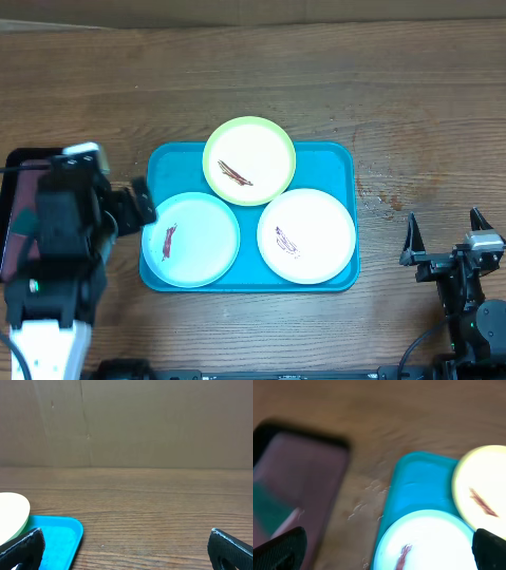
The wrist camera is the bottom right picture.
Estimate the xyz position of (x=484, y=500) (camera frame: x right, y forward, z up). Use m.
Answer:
(0.205, 0.320, -0.051)

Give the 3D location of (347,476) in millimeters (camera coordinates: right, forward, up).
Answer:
(-63, 344, -4)

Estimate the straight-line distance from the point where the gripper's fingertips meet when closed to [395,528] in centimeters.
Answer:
21.5

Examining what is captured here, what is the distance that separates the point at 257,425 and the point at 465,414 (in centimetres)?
47.5

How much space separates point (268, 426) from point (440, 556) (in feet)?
1.42

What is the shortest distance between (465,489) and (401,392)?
0.909 feet

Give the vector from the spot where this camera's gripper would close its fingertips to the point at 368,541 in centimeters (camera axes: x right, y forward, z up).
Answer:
(-2.3, 20.7, -8.3)

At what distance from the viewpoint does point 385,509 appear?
1.046 ft

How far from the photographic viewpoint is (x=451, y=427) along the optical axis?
0.39 metres

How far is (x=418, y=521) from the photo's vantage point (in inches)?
12.10

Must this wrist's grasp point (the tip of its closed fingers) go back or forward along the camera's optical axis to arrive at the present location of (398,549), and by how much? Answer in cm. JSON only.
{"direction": "forward", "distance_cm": 19.9}

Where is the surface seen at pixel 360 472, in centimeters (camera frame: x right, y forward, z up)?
(-3.8, 34.8, 0.5)

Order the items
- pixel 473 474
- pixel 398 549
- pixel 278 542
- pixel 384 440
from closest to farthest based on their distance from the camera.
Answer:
pixel 278 542 → pixel 398 549 → pixel 473 474 → pixel 384 440

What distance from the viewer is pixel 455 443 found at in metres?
0.38

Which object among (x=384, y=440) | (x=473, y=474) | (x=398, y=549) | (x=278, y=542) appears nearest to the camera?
(x=278, y=542)

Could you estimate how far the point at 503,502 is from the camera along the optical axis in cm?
32.0

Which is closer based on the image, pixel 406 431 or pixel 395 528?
pixel 395 528

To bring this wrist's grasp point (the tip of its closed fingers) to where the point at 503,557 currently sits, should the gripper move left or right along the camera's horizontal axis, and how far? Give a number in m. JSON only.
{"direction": "right", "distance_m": 0.047}

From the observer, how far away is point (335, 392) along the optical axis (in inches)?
16.58

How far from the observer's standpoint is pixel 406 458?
1.139 feet

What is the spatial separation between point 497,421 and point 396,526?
1.159 ft

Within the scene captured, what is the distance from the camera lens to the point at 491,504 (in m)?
0.32

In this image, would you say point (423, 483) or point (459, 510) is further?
point (423, 483)

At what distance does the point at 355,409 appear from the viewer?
40.3 cm

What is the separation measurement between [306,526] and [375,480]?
149 millimetres

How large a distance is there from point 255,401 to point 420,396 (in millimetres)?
389
